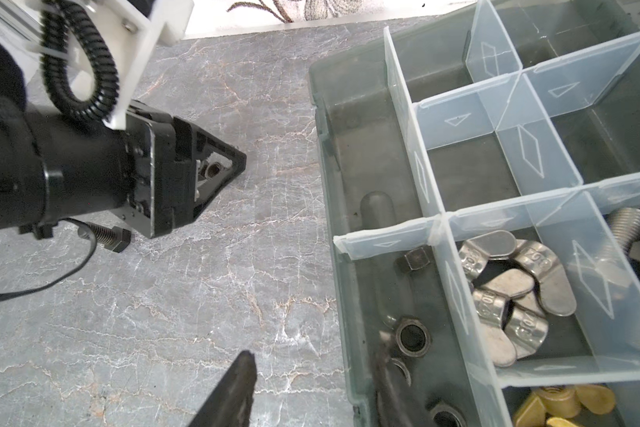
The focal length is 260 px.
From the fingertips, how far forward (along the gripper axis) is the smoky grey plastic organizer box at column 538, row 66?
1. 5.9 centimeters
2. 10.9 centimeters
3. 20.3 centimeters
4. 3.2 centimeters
2
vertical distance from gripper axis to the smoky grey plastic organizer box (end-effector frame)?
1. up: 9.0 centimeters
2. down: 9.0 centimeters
1
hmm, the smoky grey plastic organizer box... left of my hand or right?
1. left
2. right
2
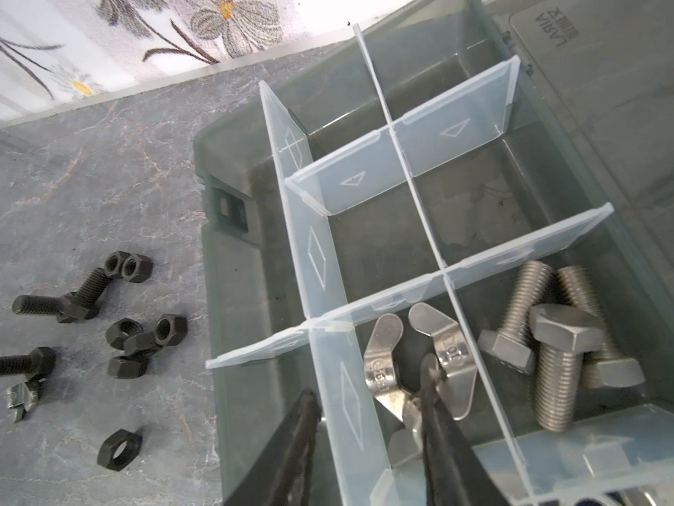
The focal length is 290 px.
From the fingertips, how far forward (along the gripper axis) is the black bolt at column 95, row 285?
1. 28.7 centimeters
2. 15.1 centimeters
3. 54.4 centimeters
2
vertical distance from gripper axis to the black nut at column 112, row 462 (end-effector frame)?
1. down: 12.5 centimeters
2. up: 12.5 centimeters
1
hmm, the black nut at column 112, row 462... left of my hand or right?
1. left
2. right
1
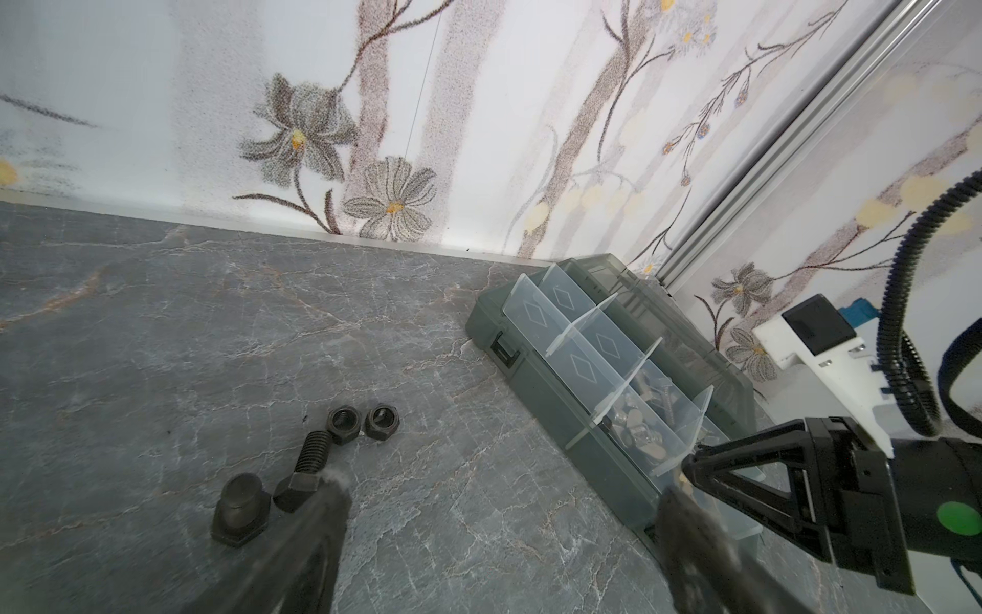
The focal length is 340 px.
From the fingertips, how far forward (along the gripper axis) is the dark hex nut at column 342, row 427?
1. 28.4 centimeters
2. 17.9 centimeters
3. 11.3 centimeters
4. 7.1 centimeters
3
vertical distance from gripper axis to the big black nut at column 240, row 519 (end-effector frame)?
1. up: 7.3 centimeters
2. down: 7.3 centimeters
2
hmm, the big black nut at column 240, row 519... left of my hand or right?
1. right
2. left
2
